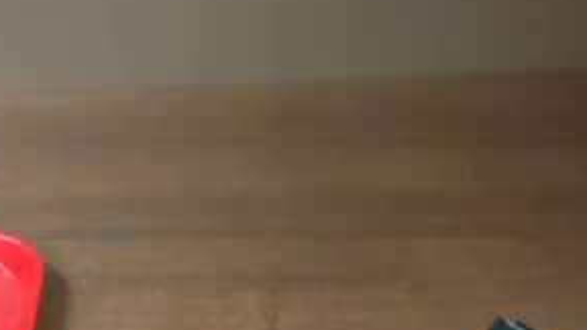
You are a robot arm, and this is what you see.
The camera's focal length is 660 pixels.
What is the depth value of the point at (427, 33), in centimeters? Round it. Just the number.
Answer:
65
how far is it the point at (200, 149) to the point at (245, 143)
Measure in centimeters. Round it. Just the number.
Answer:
4
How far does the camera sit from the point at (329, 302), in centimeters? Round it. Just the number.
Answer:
38
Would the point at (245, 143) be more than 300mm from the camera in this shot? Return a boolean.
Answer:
True
